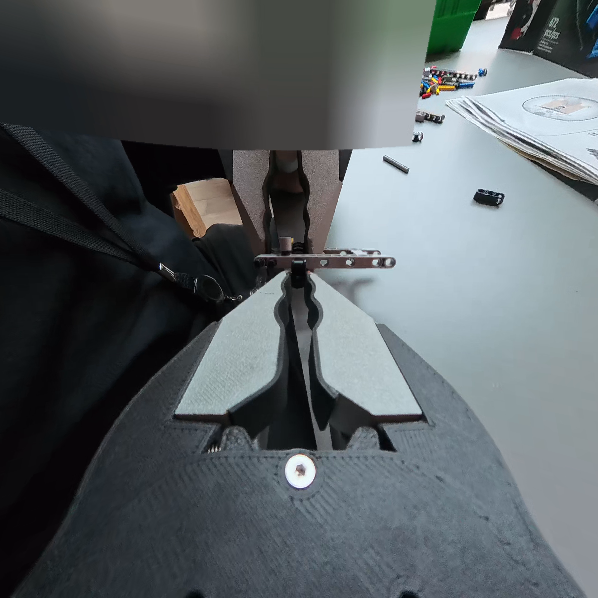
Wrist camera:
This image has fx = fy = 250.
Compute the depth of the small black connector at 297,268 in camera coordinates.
The depth is 14.5 cm.
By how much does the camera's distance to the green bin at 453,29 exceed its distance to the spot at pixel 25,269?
Close to 34.1 cm.
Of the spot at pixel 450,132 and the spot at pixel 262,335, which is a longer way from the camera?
The more distant is the spot at pixel 450,132.
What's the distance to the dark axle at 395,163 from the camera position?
That's 28.0 cm.
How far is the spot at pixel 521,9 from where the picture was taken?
The depth is 43.6 cm.
